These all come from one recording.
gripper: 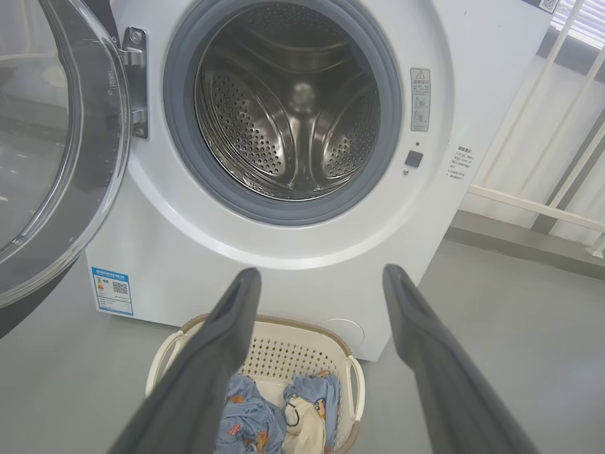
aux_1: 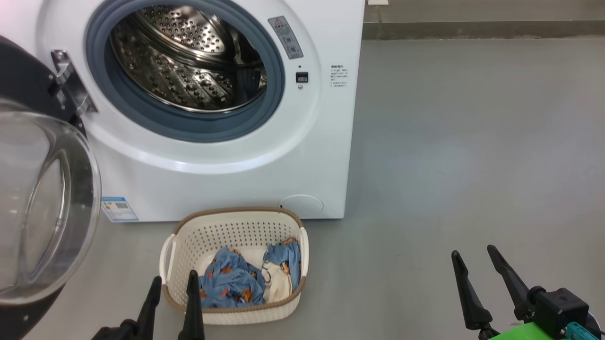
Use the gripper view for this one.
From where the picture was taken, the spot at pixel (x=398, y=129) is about 422mm away.
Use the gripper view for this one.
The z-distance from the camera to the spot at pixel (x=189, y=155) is 465mm.
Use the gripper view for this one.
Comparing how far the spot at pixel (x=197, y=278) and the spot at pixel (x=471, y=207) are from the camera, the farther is the spot at pixel (x=471, y=207).
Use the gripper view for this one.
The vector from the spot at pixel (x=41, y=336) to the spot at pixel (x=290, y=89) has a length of 677mm.
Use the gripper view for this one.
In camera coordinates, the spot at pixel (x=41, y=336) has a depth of 572mm.
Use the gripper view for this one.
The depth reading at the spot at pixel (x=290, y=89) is 699mm.
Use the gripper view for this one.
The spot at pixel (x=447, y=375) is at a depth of 67mm.
